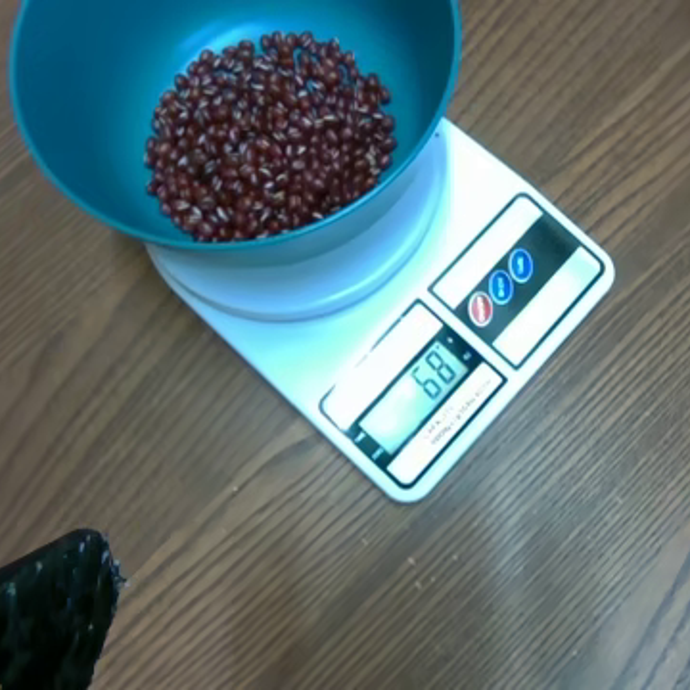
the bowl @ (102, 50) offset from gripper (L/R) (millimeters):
136 left
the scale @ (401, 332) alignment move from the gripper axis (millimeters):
8 left; 46 down
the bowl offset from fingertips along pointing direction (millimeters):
223
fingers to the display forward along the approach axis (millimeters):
172
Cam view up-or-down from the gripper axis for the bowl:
up
